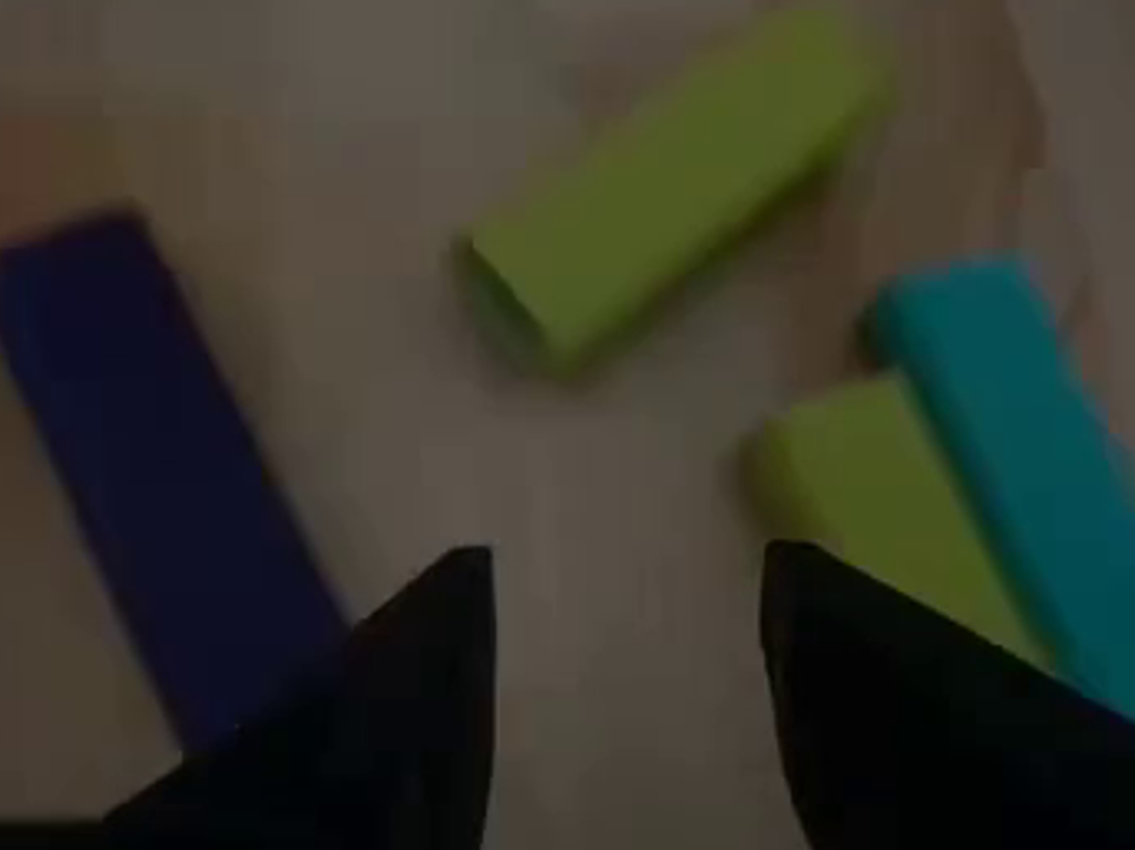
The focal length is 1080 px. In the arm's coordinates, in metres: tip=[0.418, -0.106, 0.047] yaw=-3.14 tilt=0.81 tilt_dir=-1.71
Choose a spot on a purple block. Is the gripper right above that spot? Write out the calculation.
Purple block: at (143, 474)
Spot straight below the gripper: (562, 678)
Offset right in the picture ≈ -0.057 m
Offset up in the picture ≈ 0.022 m
Picture right, in the arm's axes = (cos(yaw), sin(yaw)) = (cos(-3.14), sin(-3.14)) = (-1.000, -0.002)
Picture up, in the arm's axes = (-sin(yaw), cos(yaw)) = (0.002, -1.000)
Move = offset right × picture right + offset up × picture up = -0.057 × (-1.000, -0.002) + 0.022 × (0.002, -1.000) = (0.057, -0.022) m
Target = tip + move = (0.418, -0.106) + (0.057, -0.022) = (0.475, -0.128) m
Distance to move = √(0.057² + (-0.022)²) = 0.061 m
Lined up (within 0.02 m)? 0.061 ≥ 0.02, so no
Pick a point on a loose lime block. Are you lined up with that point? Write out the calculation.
Loose lime block: at (666, 183)
Spot straight below the gripper: (562, 678)
Offset right in the picture ≈ 0.014 m
Offset up in the picture ≈ 0.071 m
Picture right, in the arm's axes = (cos(yaw), sin(yaw)) = (cos(-3.14), sin(-3.14)) = (-1.000, -0.002)
Picture up, in the arm's axes = (-sin(yaw), cos(yaw)) = (0.002, -1.000)
Move = offset right × picture right + offset up × picture up = 0.014 × (-1.000, -0.002) + 0.071 × (0.002, -1.000) = (-0.014, -0.071) m
Target = tip + move = (0.418, -0.106) + (-0.014, -0.071) = (0.404, -0.177) m
Distance to move = √((-0.014)² + (-0.071)²) = 0.072 m
Lined up (within 0.02 m)? 0.072 ≥ 0.02, so no
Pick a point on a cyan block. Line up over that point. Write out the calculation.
Cyan block: at (1057, 491)
Spot straight below the gripper: (562, 678)
Offset right in the picture ≈ 0.069 m
Offset up in the picture ≈ 0.025 m
Picture right, in the arm's axes = (cos(yaw), sin(yaw)) = (cos(-3.14), sin(-3.14)) = (-1.000, -0.002)
Picture up, in the arm's axes = (-sin(yaw), cos(yaw)) = (0.002, -1.000)
Move = offset right × picture right + offset up × picture up = 0.069 × (-1.000, -0.002) + 0.025 × (0.002, -1.000) = (-0.069, -0.025) m
Target = tip + move = (0.418, -0.106) + (-0.069, -0.025) = (0.349, -0.131) m
Distance to move = √((-0.069)² + (-0.025)²) = 0.073 m
Lined up already (within 0.02 m)? 0.073 ≥ 0.02, so no
